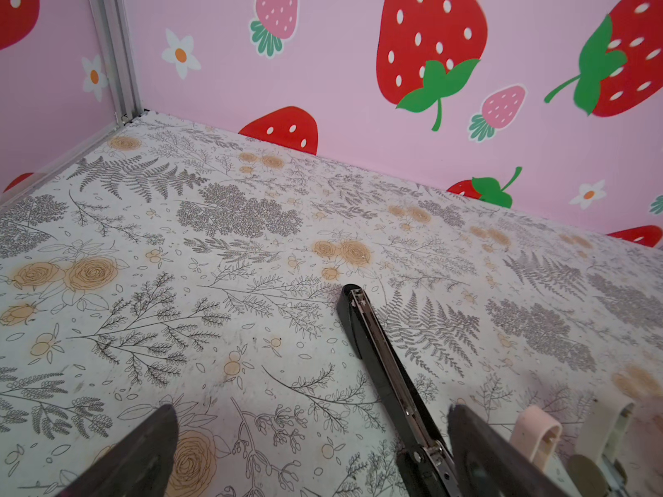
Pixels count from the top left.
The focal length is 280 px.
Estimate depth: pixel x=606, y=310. 43.2 cm
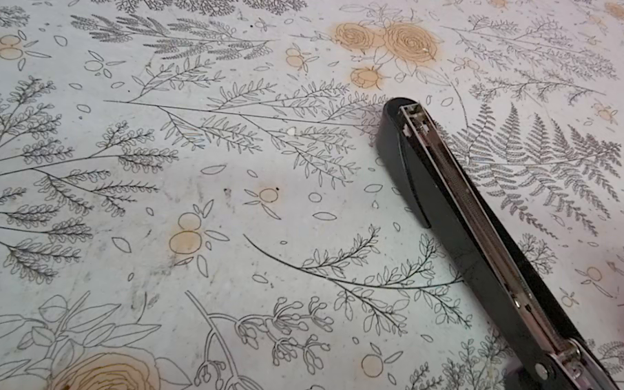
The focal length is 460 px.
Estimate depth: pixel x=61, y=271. 20.5 cm
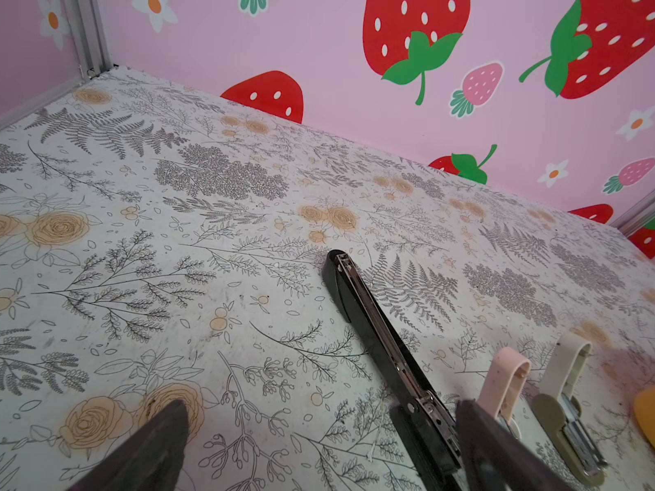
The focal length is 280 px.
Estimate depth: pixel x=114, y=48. 47.4 cm
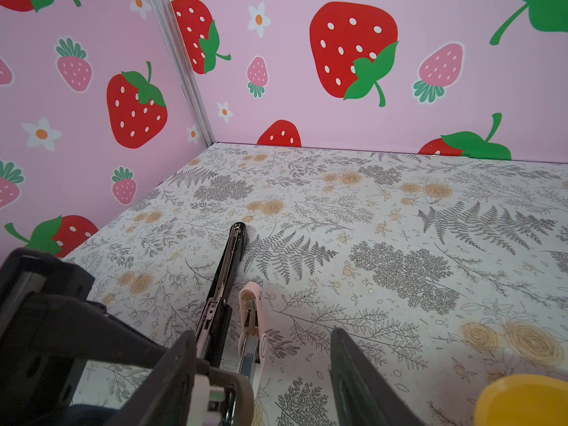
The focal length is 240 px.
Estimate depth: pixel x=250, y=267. 37.6 cm
